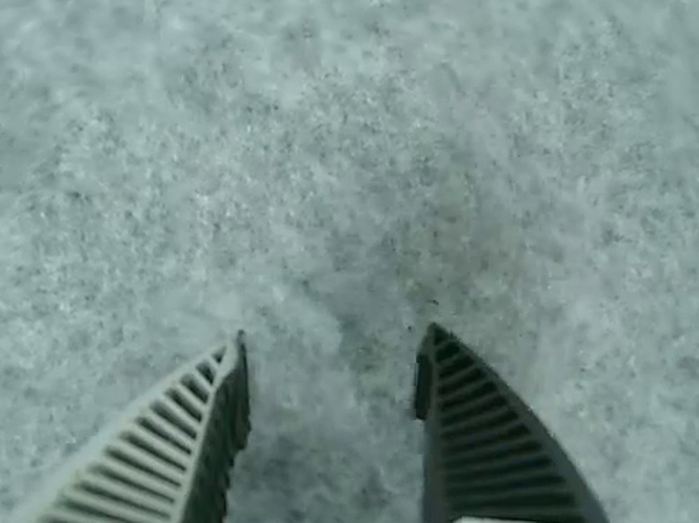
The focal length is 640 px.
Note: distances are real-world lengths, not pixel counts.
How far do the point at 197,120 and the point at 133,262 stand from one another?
33 millimetres

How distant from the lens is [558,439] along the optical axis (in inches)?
6.29

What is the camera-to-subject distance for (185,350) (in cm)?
13.1

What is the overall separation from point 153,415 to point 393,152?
84 millimetres

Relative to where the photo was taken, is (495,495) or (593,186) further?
(593,186)

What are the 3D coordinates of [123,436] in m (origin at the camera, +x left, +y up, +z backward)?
(0.034, -0.026, -0.094)

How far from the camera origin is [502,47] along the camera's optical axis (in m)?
0.165

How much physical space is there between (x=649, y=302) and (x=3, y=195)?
0.155m

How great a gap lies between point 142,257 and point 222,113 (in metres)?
0.036

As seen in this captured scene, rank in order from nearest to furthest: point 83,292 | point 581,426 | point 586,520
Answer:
point 586,520
point 83,292
point 581,426

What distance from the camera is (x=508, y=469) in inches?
3.63

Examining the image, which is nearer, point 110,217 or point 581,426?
point 110,217

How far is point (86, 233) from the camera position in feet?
0.416

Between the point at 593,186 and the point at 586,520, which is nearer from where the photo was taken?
the point at 586,520

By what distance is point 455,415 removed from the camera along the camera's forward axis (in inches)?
4.16

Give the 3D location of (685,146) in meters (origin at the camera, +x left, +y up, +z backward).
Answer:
(-0.092, 0.031, -0.182)

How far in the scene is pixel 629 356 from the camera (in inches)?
6.66

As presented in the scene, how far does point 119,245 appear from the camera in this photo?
129 millimetres

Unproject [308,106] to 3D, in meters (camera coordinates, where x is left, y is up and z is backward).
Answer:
(0.009, 0.035, -0.146)

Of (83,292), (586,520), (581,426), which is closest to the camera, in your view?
(586,520)

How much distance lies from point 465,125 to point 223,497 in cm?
10.2

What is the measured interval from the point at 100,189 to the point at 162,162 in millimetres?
14

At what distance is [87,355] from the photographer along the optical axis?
0.409 feet
